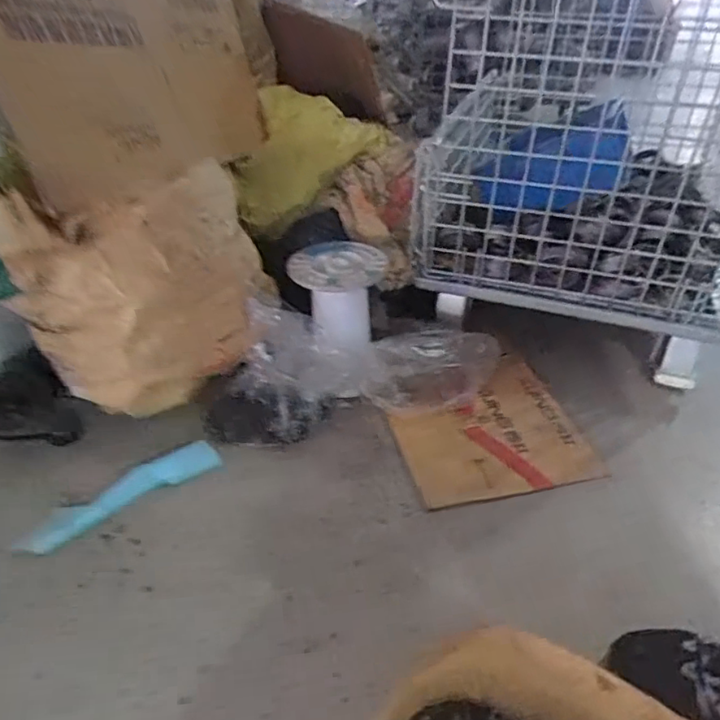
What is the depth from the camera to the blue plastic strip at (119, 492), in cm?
85.5
